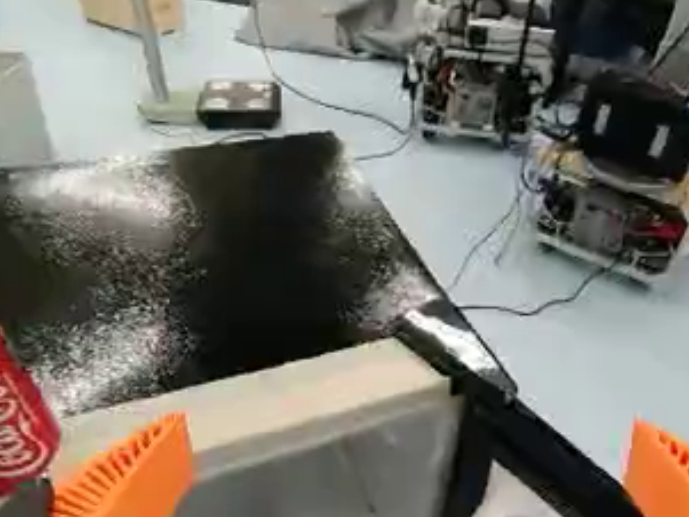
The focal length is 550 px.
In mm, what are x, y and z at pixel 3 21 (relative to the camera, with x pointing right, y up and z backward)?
(-2099, 1457, -3834)

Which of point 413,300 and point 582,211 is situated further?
point 582,211

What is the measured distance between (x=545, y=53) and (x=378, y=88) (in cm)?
101.5

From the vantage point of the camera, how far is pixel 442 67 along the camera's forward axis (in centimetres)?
238.0

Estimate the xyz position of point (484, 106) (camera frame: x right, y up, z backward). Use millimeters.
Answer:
(607, 649, -2366)

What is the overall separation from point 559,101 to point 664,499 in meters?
3.142

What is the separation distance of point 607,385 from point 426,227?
0.853 metres

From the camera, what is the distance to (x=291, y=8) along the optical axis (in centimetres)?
362.0

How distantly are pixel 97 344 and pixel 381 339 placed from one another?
195 millimetres

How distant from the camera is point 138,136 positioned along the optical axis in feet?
8.278

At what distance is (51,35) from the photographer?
3.616 metres

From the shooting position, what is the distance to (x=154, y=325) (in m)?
0.408

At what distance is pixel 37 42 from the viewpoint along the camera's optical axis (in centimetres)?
353.4

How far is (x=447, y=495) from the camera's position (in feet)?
1.369

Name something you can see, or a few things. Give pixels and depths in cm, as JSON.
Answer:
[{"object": "black fridge", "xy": [186, 239], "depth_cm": 49.3}]

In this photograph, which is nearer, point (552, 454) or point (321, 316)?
point (552, 454)

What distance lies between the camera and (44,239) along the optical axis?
50.0 cm

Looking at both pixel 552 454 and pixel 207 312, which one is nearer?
pixel 552 454
